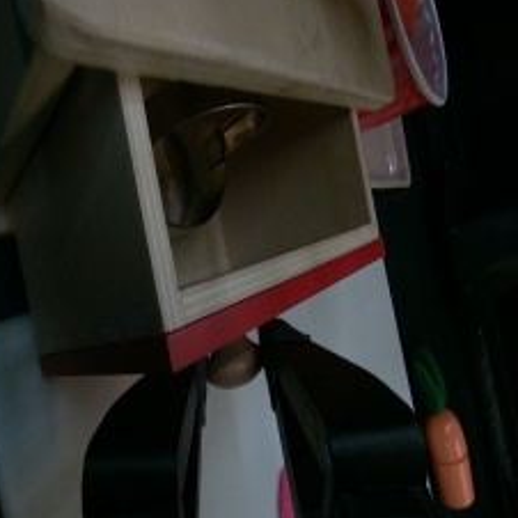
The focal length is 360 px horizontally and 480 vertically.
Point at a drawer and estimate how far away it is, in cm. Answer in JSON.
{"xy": [113, 289], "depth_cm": 8.9}
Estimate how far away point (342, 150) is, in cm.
14.7
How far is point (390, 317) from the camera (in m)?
0.329
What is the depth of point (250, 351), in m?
0.129
